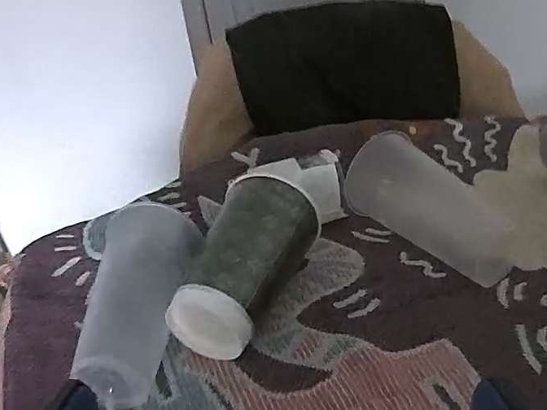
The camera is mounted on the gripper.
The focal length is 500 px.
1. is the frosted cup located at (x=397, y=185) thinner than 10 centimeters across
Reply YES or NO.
YES
